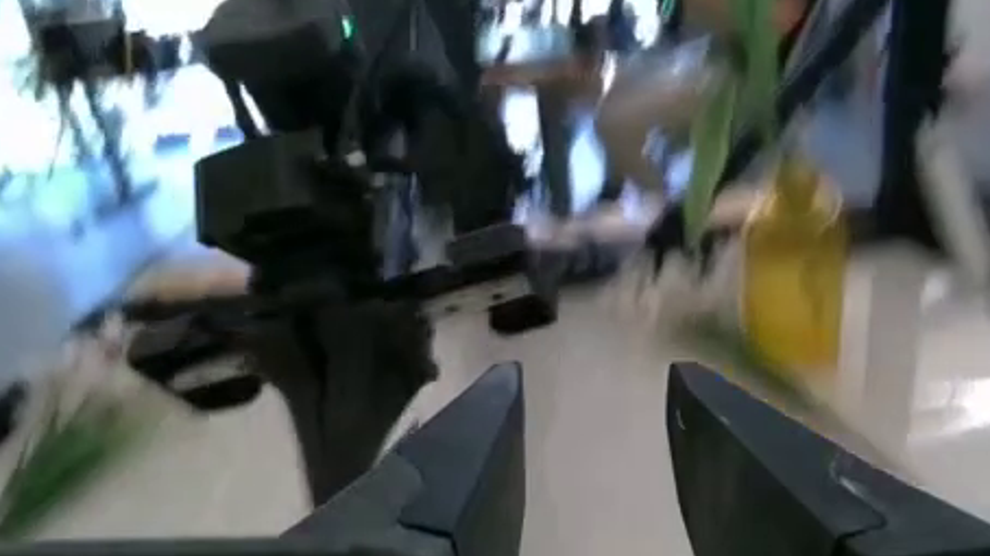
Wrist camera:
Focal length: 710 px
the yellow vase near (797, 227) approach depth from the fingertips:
12.8 in.
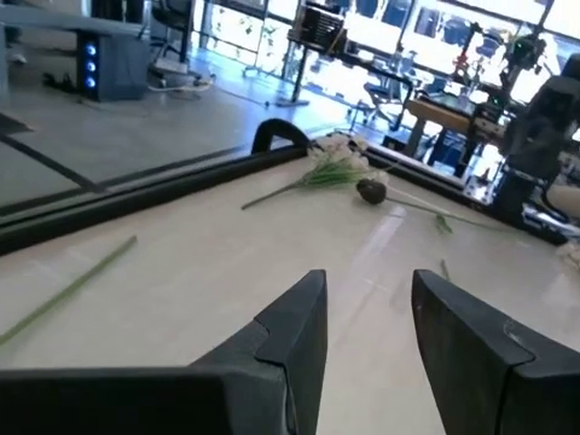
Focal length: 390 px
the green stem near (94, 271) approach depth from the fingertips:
7.9 in.
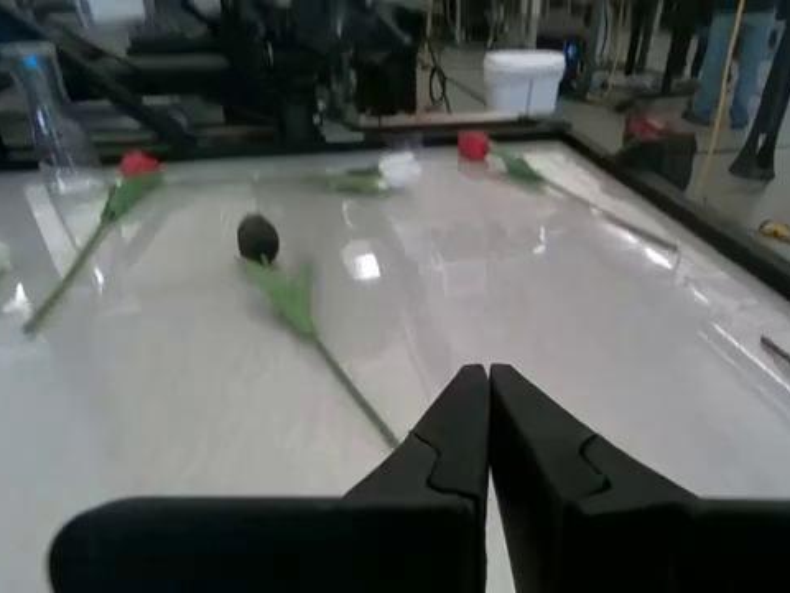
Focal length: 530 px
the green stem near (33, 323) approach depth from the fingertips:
9.3 in.
